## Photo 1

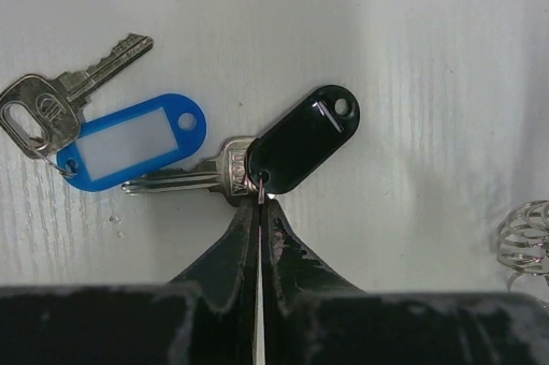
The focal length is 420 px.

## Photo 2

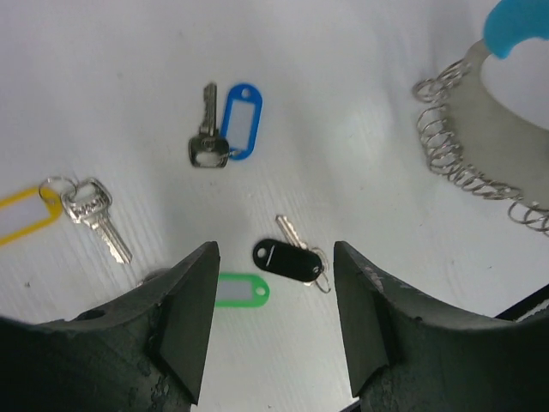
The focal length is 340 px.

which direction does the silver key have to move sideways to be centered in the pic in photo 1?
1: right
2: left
1
